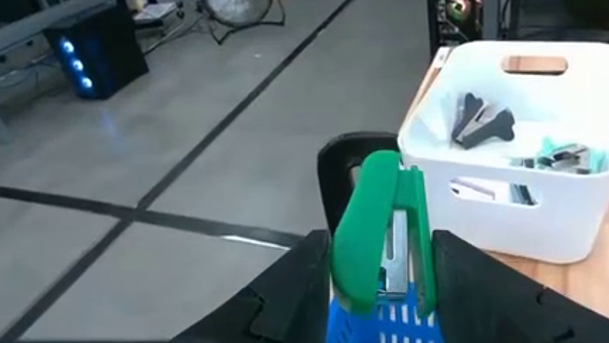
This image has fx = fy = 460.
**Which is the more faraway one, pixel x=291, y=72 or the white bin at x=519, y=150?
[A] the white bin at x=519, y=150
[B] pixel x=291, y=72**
B

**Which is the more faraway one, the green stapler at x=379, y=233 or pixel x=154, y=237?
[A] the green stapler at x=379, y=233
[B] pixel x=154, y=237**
B

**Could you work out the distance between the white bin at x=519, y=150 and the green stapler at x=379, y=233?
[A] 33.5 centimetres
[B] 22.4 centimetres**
A

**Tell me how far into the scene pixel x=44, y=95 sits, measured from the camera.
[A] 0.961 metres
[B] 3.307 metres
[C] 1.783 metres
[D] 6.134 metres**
B

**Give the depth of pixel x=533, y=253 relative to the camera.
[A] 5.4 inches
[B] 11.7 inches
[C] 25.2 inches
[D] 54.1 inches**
B

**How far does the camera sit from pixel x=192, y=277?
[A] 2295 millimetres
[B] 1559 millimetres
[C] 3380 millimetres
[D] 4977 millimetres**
B

